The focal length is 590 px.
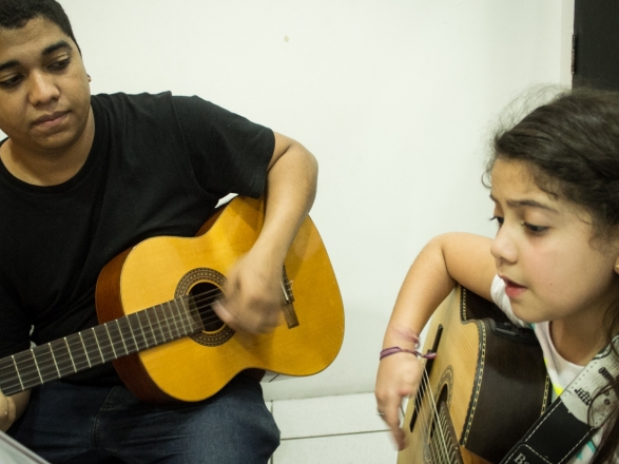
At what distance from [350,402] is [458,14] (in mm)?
1535

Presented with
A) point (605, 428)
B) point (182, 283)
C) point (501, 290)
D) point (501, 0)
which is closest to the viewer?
point (605, 428)

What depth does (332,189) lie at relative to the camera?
7.28ft

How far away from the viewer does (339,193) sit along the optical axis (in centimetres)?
223

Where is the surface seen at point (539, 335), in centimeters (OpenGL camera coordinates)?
(41, -19, -108)

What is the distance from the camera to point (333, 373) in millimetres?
2464

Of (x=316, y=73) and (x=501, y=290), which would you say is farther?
(x=316, y=73)

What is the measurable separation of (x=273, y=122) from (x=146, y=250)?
0.89 metres

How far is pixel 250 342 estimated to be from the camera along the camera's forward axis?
1486 mm

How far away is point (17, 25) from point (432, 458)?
1.23 m

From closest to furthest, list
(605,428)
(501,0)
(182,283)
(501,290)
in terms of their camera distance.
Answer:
(605,428), (501,290), (182,283), (501,0)

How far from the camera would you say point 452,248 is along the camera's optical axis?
4.41 feet

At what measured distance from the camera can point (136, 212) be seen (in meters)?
1.47

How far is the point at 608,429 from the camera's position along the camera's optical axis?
2.95 feet

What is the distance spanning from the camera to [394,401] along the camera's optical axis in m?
1.17

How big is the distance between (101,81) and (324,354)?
1226 millimetres

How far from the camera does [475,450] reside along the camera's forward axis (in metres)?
1.00

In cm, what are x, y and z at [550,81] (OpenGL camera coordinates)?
(84, 52, -214)

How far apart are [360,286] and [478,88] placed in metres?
0.85

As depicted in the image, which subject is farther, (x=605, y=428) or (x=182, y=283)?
(x=182, y=283)

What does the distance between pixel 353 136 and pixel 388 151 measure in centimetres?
14

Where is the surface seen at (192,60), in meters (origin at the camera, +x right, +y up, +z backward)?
(-0.41, 0.59, -2.05)
